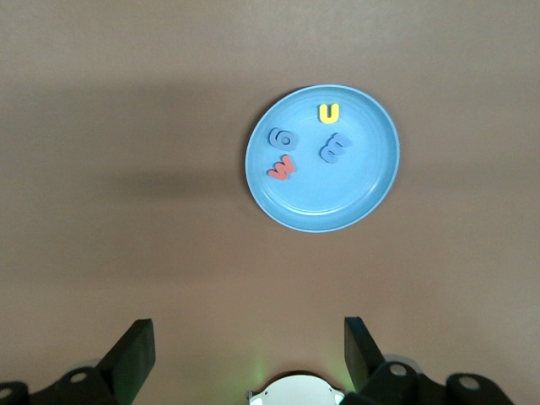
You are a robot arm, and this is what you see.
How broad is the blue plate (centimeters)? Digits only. 19.4
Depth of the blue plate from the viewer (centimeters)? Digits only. 42.0
